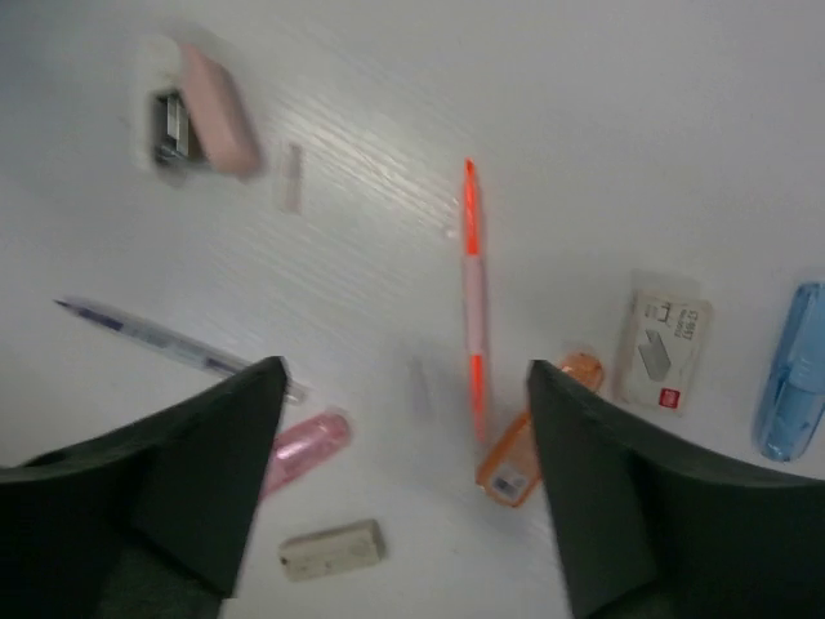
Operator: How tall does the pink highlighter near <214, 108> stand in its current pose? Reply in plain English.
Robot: Its top is 2.3 centimeters up.
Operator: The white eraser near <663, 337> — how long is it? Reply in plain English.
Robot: I'd put the white eraser near <663, 337> at 5.1 centimeters.
